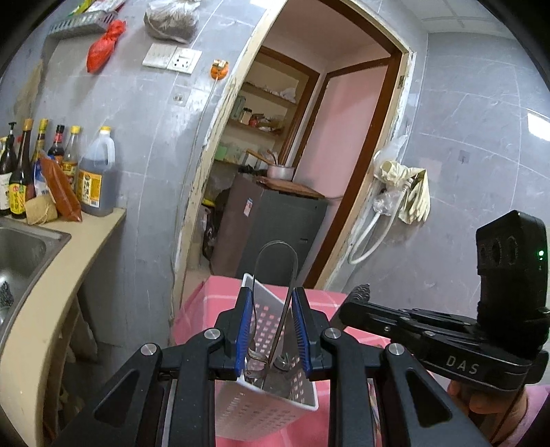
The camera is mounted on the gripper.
<question>Do you have the white perforated basket in sight? (yes/no)</question>
<answer>yes</answer>
<question>How long would a straight line from the spot at 221,63 to the grey refrigerator near 272,227 be?</question>
<answer>around 0.899 m</answer>
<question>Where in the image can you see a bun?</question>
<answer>not visible</answer>
<question>what's the real distance the spot at 336,62 to the spot at 349,160</question>
<answer>around 1.171 m</answer>
<question>Checking: how far is the spot at 332,262 from my camera right now?</question>
<answer>around 1.026 m</answer>
